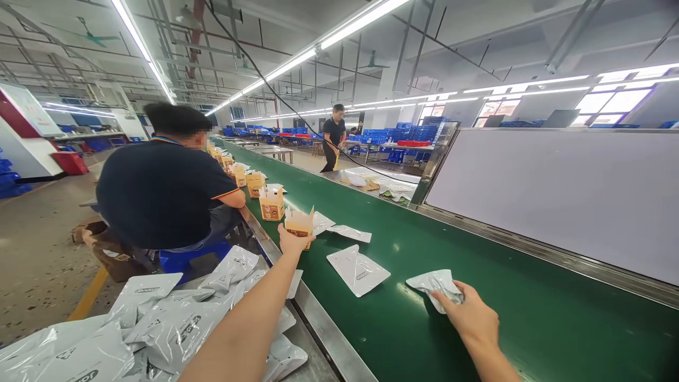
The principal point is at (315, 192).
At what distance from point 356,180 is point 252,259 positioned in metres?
0.91

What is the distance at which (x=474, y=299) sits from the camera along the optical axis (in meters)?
0.31

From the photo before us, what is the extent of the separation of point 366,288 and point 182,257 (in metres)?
0.94

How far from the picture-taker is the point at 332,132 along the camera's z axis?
103.26 inches

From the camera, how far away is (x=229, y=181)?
75.7cm

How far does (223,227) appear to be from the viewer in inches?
36.57

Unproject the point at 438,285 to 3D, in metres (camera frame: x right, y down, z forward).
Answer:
(0.270, 0.271, 0.370)

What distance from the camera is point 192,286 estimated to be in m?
0.40

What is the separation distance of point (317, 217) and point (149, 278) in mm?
497

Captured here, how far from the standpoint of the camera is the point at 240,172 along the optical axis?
1031 millimetres

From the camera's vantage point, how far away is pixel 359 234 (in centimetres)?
56.4

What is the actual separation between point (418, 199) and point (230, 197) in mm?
857

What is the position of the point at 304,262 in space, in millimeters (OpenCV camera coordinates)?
(-32, 262, 480)

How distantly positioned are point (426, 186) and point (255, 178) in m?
0.80

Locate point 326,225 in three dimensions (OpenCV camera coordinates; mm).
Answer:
(38, 150, 587)

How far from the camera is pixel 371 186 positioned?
3.516ft

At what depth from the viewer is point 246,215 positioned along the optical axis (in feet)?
2.62
